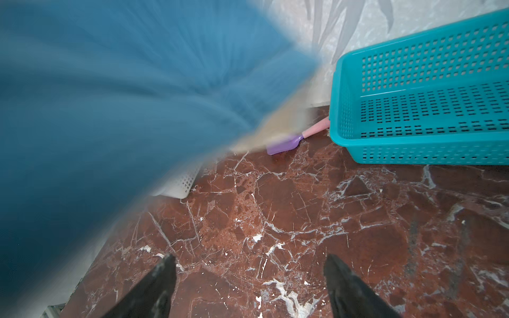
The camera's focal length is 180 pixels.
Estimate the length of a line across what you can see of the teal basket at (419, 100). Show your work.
Actual size: about 24.7 cm
Edge pixels: (419, 33), (419, 163)
Size in pixels = 163 - 33 = 130 px
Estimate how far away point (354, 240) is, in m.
0.30
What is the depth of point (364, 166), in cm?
36.6
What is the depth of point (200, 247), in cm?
43.1
